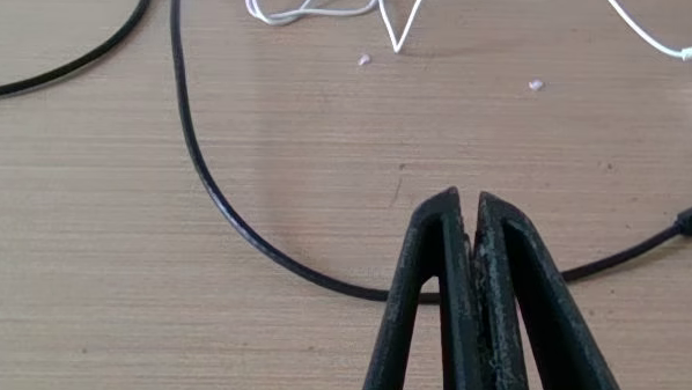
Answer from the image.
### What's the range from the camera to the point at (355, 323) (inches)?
Maybe 13.6 inches.

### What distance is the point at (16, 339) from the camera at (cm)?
It's roughly 35.3 centimetres from the lens.

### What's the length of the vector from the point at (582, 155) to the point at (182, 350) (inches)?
9.5 inches

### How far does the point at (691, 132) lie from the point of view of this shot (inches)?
17.0 inches, roughly.

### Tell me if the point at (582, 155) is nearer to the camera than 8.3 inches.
no

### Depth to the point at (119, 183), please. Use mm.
The camera is 421 millimetres from the point at (119, 183).

